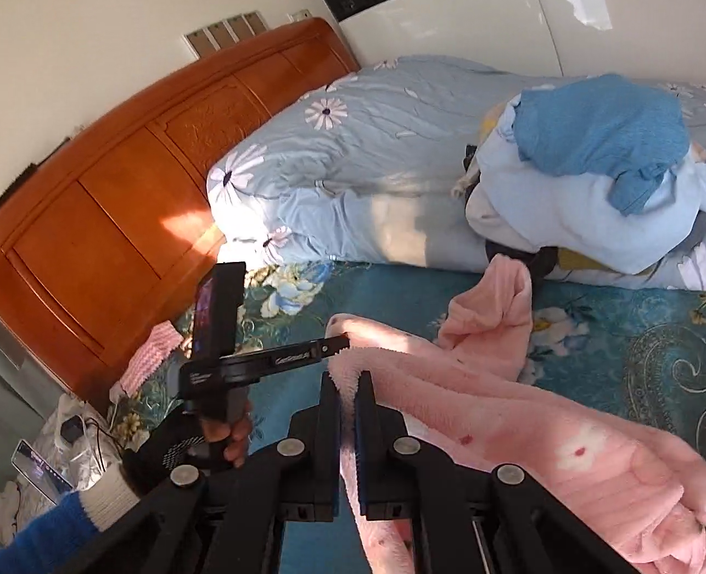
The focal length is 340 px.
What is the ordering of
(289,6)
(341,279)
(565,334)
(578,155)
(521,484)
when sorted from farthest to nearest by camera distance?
(289,6) → (341,279) → (565,334) → (578,155) → (521,484)

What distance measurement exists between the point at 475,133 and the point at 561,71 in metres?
0.873

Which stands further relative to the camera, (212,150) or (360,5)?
(360,5)

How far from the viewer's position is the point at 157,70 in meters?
0.845

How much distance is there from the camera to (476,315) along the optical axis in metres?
0.412

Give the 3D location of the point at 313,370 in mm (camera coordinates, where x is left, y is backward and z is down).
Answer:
(68, -566, 144)

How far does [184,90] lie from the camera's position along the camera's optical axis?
838mm

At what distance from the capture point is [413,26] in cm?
126.7

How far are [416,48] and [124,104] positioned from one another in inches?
52.93

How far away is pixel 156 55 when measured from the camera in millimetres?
831

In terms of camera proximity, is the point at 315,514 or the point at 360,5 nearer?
the point at 315,514

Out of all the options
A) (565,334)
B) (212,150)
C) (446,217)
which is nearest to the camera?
(565,334)

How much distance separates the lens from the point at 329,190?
2.287 feet

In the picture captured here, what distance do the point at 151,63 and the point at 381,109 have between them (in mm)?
824

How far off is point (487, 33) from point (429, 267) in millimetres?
1351

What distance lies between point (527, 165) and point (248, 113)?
3.044 ft

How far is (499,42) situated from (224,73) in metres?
1.210

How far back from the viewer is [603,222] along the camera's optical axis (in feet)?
1.027

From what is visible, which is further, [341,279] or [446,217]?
[341,279]

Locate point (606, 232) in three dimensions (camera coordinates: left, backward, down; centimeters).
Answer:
(-30.1, -31.4, -6.7)

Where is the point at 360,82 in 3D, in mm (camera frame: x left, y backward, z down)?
(-31, -1018, -712)

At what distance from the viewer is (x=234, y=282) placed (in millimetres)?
307

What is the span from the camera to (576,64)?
1037mm
